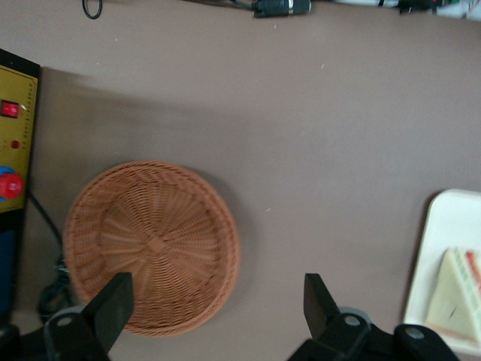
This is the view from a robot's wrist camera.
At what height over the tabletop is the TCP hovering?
~34.5 centimeters
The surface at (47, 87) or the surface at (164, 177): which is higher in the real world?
The surface at (164, 177)
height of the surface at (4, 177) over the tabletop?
~7.7 centimeters
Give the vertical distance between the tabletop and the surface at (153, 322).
~4.1 centimeters
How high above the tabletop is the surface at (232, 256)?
~5.5 centimeters
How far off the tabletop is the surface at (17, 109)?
~5.3 centimeters
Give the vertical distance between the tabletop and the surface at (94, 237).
~2.1 centimeters
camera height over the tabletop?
~50.2 centimeters
